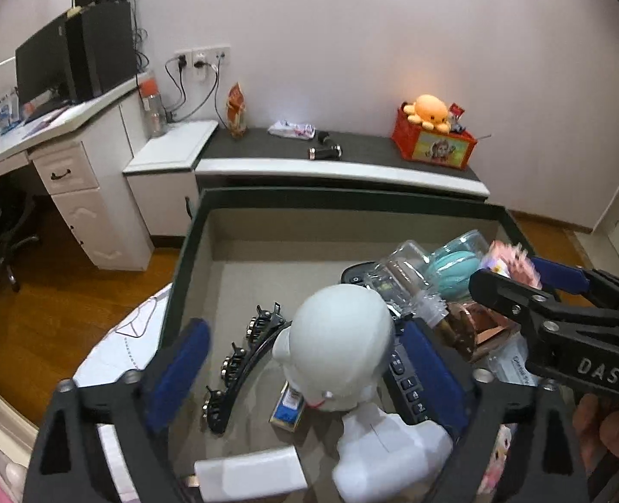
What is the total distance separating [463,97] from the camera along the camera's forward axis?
946 millimetres

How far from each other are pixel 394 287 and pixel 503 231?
15.3cm

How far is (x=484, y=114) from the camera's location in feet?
3.264

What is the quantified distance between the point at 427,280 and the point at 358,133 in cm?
111.5

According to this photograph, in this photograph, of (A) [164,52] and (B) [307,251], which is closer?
(B) [307,251]

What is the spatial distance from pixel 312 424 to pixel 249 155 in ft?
3.012

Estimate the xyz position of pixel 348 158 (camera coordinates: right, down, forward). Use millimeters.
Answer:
(148, -349, 944)

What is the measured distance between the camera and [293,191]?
0.627 ft

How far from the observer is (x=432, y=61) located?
2.747 ft

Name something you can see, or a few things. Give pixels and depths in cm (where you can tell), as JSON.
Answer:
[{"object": "dark-rimmed box", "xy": [191, 240], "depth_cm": 15.8}, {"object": "white flat block", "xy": [251, 474]}, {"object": "pink brick model", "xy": [511, 261]}, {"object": "black hair clip", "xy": [242, 360], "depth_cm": 14.7}, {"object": "black remote", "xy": [406, 378], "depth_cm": 14.2}, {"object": "white figurine", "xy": [346, 352], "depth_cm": 8.9}]

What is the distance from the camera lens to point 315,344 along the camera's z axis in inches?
3.63

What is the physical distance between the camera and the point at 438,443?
3.34 inches

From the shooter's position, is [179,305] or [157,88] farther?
[157,88]

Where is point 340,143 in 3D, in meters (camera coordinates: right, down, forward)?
(0.126, -0.439, 1.016)

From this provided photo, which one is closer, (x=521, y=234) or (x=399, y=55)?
(x=521, y=234)

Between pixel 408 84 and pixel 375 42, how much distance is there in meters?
0.244

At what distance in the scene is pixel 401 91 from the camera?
961mm

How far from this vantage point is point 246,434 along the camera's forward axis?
12.6 centimetres
